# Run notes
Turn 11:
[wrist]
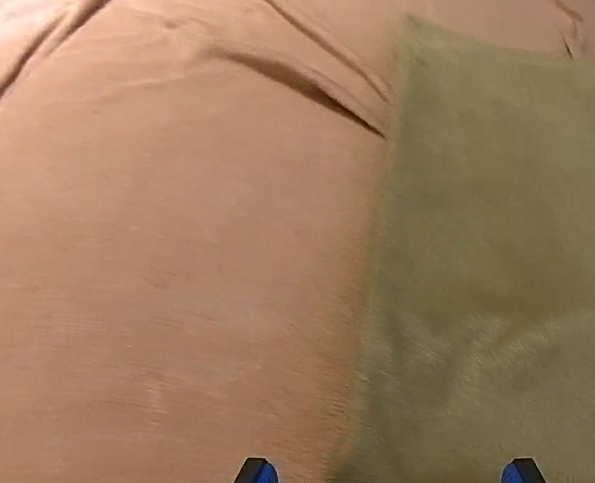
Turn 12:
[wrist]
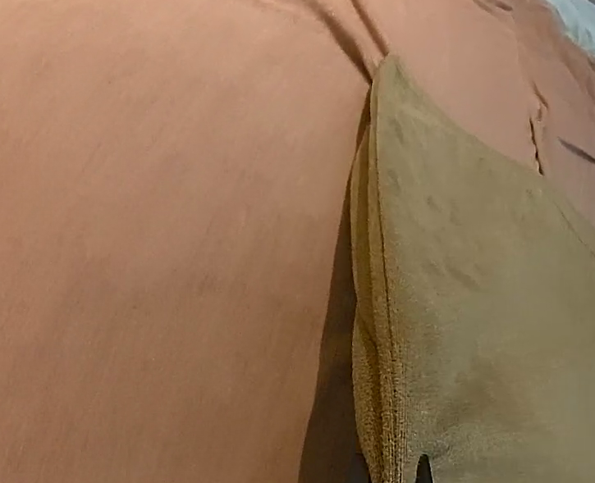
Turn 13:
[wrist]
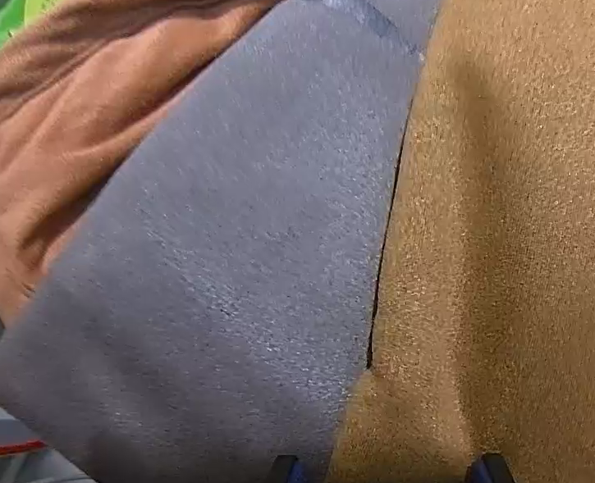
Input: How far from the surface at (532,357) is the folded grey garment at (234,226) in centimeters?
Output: 8.0cm
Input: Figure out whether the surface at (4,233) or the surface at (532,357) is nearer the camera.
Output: the surface at (532,357)
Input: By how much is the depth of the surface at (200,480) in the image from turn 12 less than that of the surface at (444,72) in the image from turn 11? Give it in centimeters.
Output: 15.8cm
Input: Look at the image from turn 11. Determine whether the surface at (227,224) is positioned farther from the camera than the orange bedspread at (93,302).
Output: yes
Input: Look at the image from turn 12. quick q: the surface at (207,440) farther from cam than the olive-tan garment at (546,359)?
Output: no
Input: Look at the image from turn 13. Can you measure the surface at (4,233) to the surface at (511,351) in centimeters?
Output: 18.7cm
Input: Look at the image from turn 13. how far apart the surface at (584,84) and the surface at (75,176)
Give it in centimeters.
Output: 17.3cm
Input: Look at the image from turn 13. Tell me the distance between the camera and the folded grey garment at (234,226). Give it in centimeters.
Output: 12.8cm
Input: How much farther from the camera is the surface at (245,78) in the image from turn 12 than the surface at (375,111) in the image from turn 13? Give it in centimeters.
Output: 12.4cm
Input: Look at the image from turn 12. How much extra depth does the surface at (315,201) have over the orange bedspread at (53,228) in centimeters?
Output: 8.1cm
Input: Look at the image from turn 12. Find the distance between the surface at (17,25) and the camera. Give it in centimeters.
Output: 19.7cm
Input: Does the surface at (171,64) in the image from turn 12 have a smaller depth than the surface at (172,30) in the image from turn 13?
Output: no
